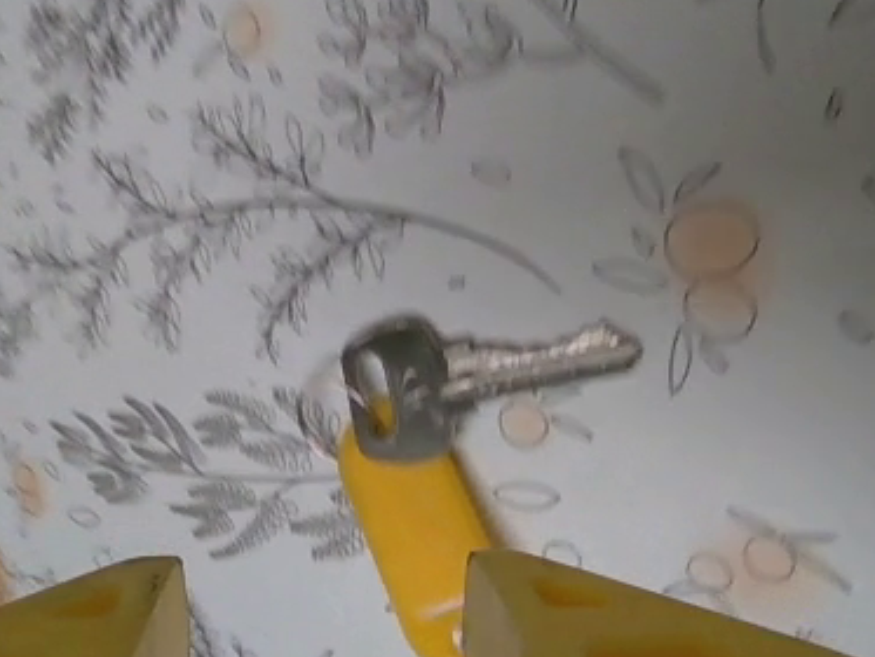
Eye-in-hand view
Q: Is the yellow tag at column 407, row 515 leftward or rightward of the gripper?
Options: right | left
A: right
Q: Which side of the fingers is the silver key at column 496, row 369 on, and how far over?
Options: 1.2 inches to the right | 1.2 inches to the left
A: 1.2 inches to the right
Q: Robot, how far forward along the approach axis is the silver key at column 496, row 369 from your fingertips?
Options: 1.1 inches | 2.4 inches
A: 2.4 inches
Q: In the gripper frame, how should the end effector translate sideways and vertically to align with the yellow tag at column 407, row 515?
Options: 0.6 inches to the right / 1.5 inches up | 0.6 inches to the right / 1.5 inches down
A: 0.6 inches to the right / 1.5 inches down
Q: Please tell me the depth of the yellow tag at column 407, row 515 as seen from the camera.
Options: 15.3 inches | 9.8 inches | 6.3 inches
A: 6.3 inches
